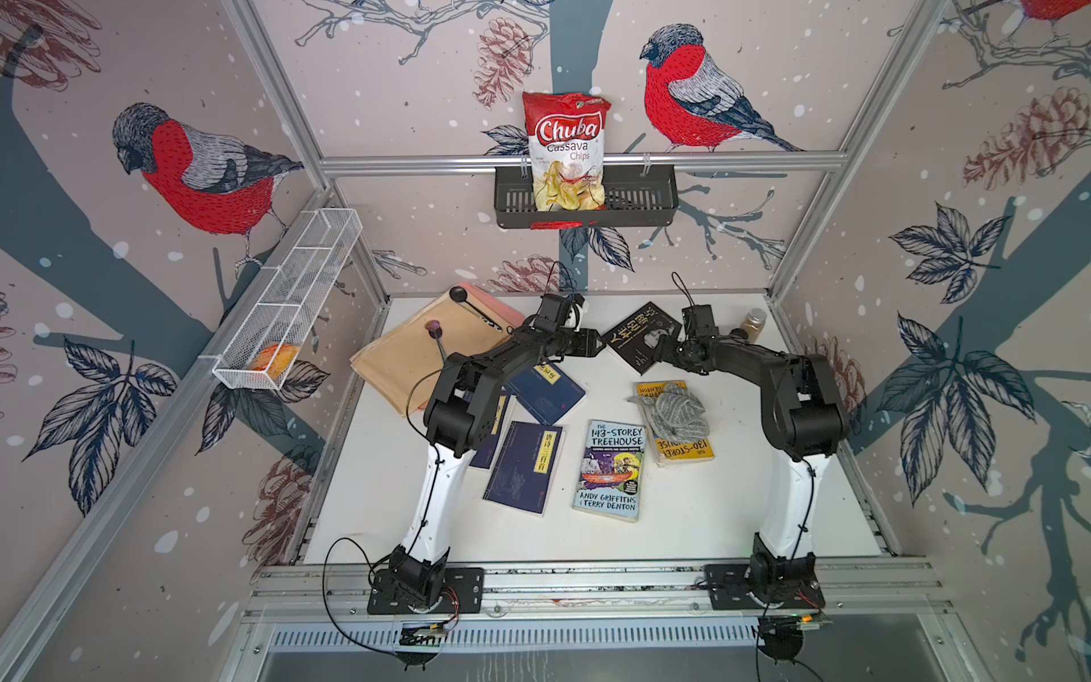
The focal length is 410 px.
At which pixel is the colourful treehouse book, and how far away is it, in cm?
(612, 454), 89.0 cm
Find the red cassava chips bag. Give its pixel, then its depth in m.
(566, 152), 0.834 m
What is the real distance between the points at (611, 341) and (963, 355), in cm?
67.2
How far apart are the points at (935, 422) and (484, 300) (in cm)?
104.9
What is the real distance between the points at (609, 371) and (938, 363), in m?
0.640
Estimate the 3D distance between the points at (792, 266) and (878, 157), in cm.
34.6
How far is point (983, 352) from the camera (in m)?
0.667
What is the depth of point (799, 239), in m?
1.113
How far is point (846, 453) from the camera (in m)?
0.969
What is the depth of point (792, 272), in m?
1.191
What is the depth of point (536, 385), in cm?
102.7
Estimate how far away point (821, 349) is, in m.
1.071
